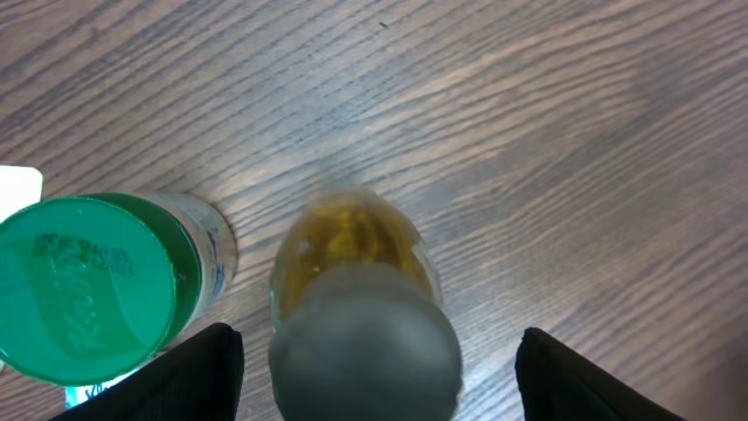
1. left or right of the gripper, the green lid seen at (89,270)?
left
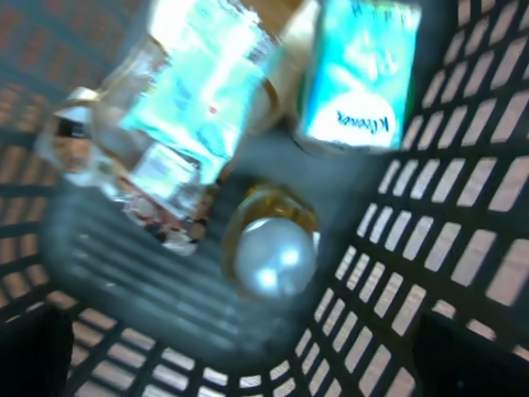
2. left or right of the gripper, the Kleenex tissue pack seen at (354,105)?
right
